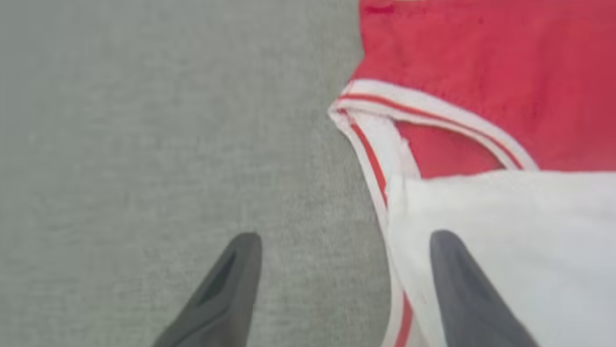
- depth to the spot at 166,134 (inches): 8.9
- the spot at 121,49 camera distance (inches): 10.6
- the spot at 516,114 camera range (inches): 7.1
- closer: the spot at 87,3 or the spot at 600,207: spot at 600,207
- range to the spot at 402,324 (inches): 6.1
- distance between the spot at 318,158 and the spot at 121,49 (inches): 5.8
- distance the spot at 166,134 to the spot at 516,114 (inches): 6.6
- the spot at 318,158 distance to camera (inches): 7.9
